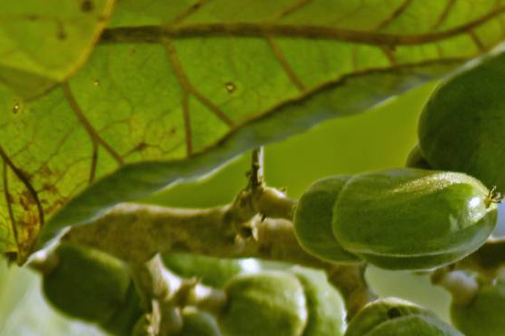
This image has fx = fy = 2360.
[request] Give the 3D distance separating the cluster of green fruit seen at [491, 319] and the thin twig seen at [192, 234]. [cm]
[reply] roughly 4.3 cm
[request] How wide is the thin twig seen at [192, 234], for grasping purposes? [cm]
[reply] roughly 0.6 cm
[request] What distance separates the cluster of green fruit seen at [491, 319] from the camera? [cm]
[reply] roughly 32.8 cm
